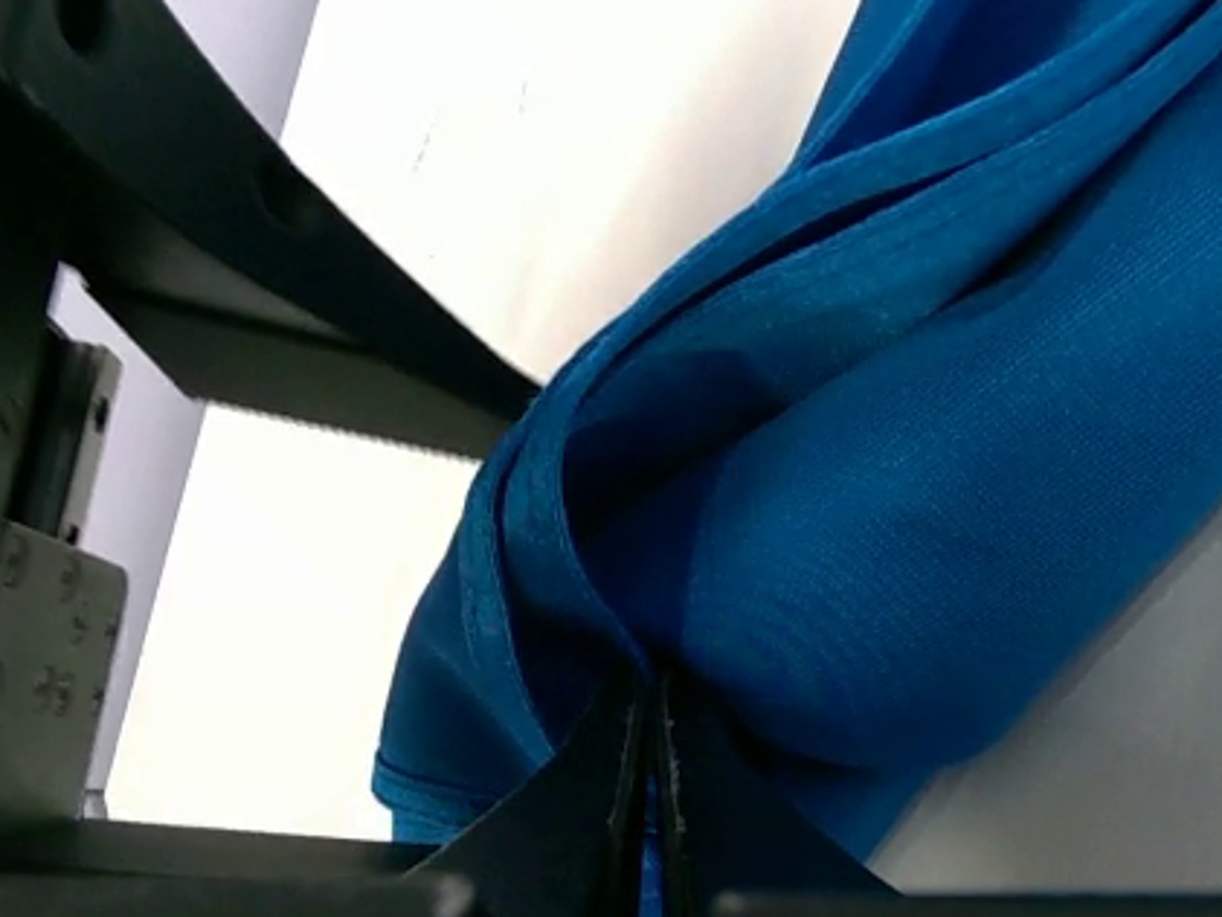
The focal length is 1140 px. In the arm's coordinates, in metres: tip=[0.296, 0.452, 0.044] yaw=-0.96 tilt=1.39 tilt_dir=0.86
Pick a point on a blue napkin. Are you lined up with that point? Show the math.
Blue napkin: pixel (1037, 355)
Going straight down, the gripper lands at: (644, 695)
Offset right in the picture: about 0.063 m
Offset up in the picture: about 0.019 m
Picture right, in the arm's axes = (cos(yaw), sin(yaw)) = (cos(-0.96), sin(-0.96)) = (0.574, -0.819)
Picture up, in the arm's axes = (-sin(yaw), cos(yaw)) = (0.819, 0.574)
Move = offset right * picture right + offset up * picture up = 0.063 * (0.574, -0.819) + 0.019 * (0.819, 0.574) = (0.052, -0.041) m
Goal = tip + move = (0.296, 0.452) + (0.052, -0.041) = (0.348, 0.411) m
Distance to move = sqrt(0.052^2 + (-0.041)^2) = 0.066 m
Lined up (within 0.02 m)? 0.066 >= 0.02, so no
